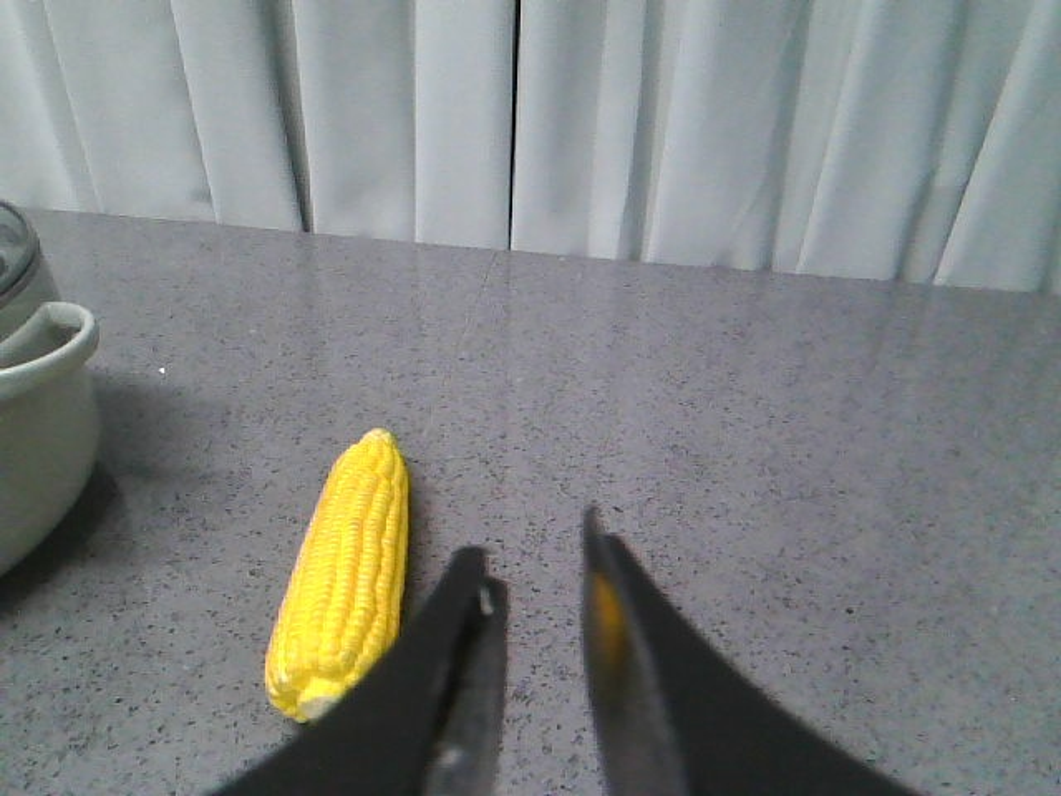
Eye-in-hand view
the corn grasp width: 4.8 cm
deeper of the white curtain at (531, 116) and the corn: The white curtain
